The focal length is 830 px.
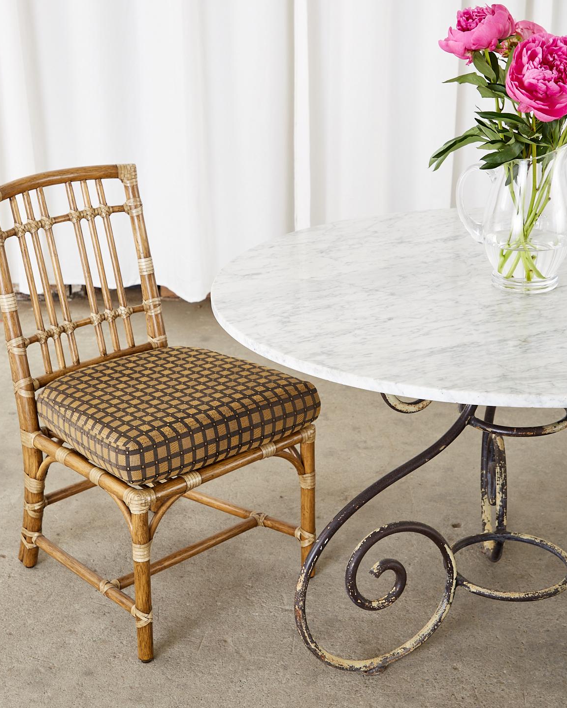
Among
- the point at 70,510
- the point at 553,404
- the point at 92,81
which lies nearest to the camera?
the point at 553,404

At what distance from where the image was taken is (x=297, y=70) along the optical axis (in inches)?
125

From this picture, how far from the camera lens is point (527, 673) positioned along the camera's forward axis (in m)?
1.56

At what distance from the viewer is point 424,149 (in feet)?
10.7

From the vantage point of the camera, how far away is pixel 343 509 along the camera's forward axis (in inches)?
59.0

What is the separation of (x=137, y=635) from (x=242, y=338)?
2.29 feet

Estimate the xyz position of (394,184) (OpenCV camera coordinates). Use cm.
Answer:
(45, -69, 337)

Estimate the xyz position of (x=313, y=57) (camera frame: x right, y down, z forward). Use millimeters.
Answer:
(113, -1138, 3174)

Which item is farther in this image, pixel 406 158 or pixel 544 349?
pixel 406 158

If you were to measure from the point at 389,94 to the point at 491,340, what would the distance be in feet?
7.45

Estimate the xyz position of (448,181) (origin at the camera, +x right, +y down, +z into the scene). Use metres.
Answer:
(0.66, -0.69, 3.31)

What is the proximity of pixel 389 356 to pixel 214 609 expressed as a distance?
0.83 metres

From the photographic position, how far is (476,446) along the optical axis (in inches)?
94.0

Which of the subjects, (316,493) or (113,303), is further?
(113,303)

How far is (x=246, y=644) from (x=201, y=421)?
0.48m

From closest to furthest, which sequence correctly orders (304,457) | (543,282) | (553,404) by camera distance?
(553,404) < (543,282) < (304,457)

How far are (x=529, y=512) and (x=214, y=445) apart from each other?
3.12 feet

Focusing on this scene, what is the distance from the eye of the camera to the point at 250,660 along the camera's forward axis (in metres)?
1.60

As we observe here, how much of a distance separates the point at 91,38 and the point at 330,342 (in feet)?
7.86

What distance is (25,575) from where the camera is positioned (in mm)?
1853

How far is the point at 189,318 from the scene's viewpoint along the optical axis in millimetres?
3409

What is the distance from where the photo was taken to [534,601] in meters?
1.70
